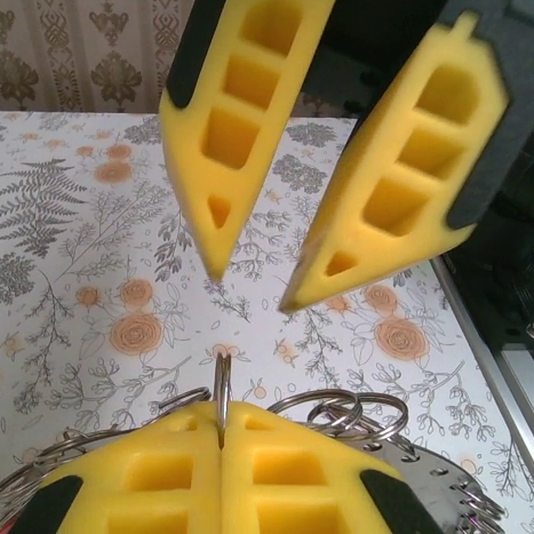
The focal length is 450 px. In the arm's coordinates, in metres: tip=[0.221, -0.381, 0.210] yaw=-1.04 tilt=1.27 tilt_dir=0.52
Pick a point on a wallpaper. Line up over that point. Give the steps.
Wallpaper: at (29, 299)
Where the gripper would land: below the image
Error right in the image ≈ -0.151 m
Error up in the image ≈ 0.197 m
Image right, in the arm's axes = (cos(yaw), sin(yaw)) = (cos(-1.04), sin(-1.04)) = (0.506, -0.862)
Image up, in the arm's axes = (-sin(yaw), cos(yaw)) = (0.862, 0.506)
Move = error right * image right + error up * image up = -0.151 * (0.506, -0.862) + 0.197 * (0.862, 0.506) = (0.093, 0.230) m
New position = tip + move = (0.221, -0.381) + (0.093, 0.230) = (0.314, -0.151) m
Distance to move = sqrt(0.093^2 + 0.230^2) = 0.248 m
Lined up before moving (within 0.02 m)? 0.248 >= 0.02, so no
